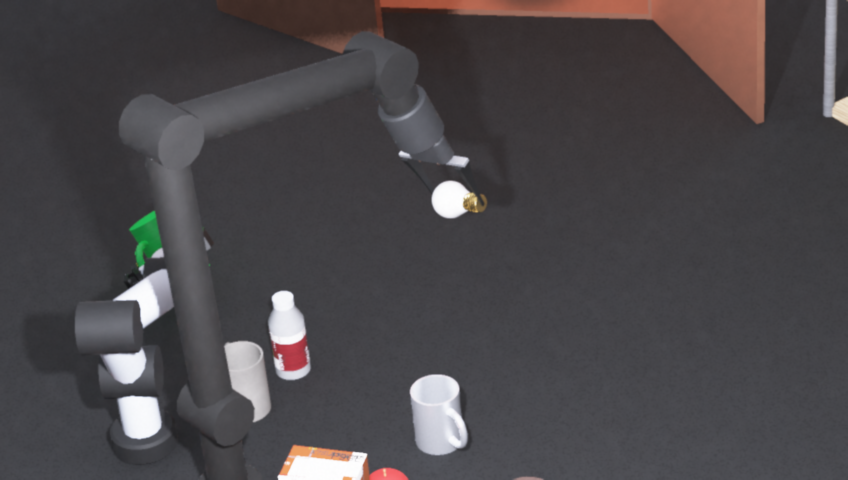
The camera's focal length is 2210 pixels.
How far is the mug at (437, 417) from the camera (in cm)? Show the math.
Real span ≈ 11.0 cm
Edges: (430, 375), (444, 453)
Span in pixels = sqrt((444 - 430)^2 + (453 - 375)^2) = 79 px
Depth = focal length * real span / span in pixels = 2210 * 11.0 / 79 = 307.7 cm
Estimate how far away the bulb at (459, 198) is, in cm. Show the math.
Real span ≈ 4.5 cm
Edges: (459, 183), (459, 215)
Span in pixels = 215 - 183 = 32 px
Depth = focal length * real span / span in pixels = 2210 * 4.5 / 32 = 310.8 cm
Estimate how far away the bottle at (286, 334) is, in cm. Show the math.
Real span ≈ 5.1 cm
Edges: (270, 337), (305, 332)
Span in pixels = sqrt((305 - 270)^2 + (337 - 332)^2) = 35 px
Depth = focal length * real span / span in pixels = 2210 * 5.1 / 35 = 322.0 cm
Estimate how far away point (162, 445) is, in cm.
309.9
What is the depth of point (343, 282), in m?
3.425
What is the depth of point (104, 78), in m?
3.997
